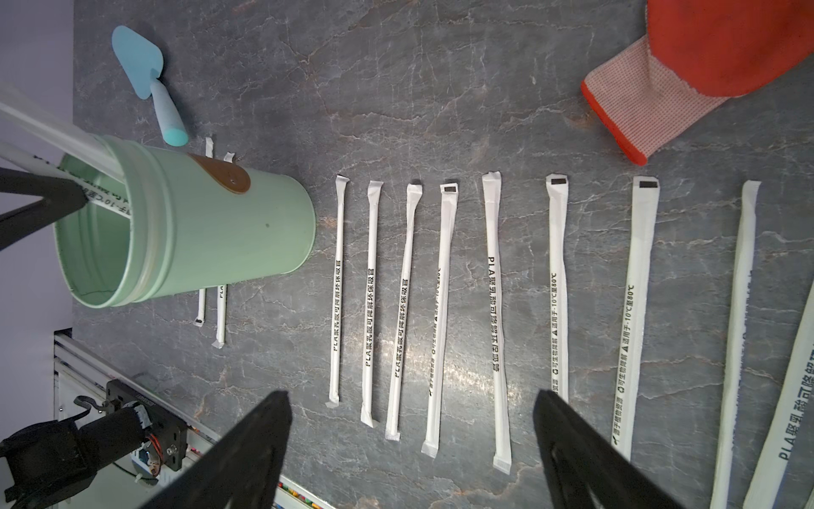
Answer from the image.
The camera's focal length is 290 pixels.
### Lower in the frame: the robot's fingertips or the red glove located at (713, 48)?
The robot's fingertips

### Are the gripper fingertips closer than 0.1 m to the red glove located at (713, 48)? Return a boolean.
False

